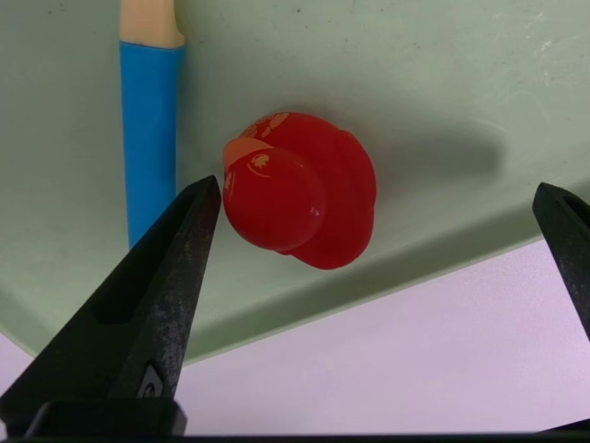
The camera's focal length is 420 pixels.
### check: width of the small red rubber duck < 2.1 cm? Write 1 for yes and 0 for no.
0

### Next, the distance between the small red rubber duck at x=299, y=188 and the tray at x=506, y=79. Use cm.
7.3 cm

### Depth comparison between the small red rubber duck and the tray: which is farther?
The tray

